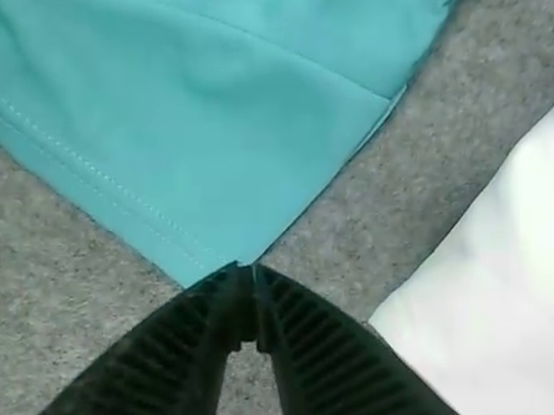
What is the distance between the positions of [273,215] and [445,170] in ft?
0.219

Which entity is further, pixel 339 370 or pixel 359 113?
pixel 359 113

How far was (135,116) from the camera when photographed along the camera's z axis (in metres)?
0.199

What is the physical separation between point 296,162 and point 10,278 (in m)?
0.115

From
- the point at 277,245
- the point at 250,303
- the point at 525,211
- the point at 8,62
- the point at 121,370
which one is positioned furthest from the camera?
the point at 277,245

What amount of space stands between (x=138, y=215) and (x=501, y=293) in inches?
5.00

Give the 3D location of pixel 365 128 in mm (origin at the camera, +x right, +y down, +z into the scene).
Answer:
(32, -29, 204)

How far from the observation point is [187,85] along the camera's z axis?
0.196m

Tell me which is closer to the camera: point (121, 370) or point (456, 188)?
point (121, 370)

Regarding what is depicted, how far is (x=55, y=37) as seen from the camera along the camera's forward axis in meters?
0.189

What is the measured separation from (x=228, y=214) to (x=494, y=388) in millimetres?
107

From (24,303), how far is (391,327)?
0.139m

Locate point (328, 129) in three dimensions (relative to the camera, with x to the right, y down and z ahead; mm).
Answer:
(18, -28, 203)

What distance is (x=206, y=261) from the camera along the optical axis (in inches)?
8.57

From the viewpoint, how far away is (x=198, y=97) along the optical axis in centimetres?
19.8

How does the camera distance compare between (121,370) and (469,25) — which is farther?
(469,25)

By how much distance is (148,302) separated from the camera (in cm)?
22.4

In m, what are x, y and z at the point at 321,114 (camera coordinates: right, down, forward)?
(0.016, -0.033, 0.202)

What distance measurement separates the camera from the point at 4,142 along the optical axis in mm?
198

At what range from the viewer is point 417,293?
173mm

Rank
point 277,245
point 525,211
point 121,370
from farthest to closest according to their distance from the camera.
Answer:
1. point 277,245
2. point 525,211
3. point 121,370

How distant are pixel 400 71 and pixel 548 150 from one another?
0.186 feet

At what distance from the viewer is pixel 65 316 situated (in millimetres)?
222
